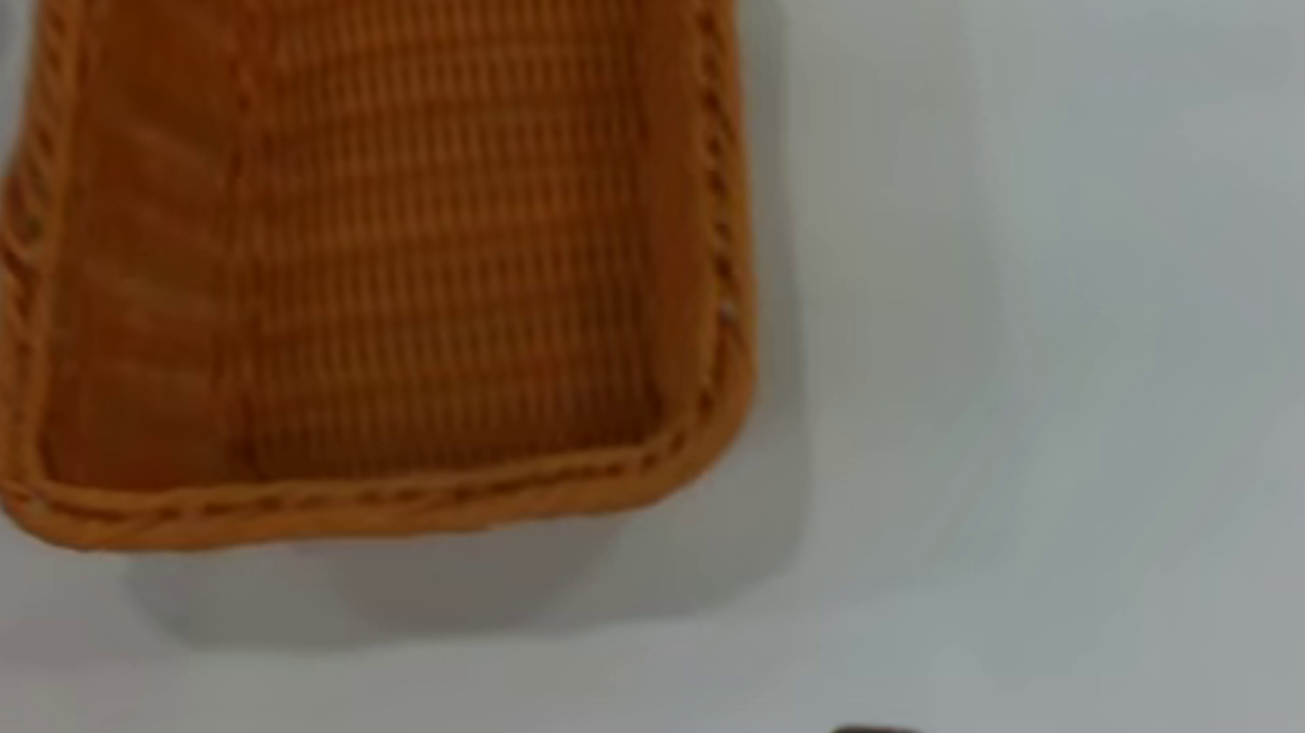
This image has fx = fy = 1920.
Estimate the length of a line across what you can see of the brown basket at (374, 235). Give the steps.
True size: about 19.4 cm
Opposite edges: (34, 75), (731, 43)
Size in pixels = sqrt((731 - 34)^2 + (75 - 43)^2) = 698 px
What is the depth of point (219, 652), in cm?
55.0
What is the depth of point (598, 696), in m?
0.53
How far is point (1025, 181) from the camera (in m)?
0.58
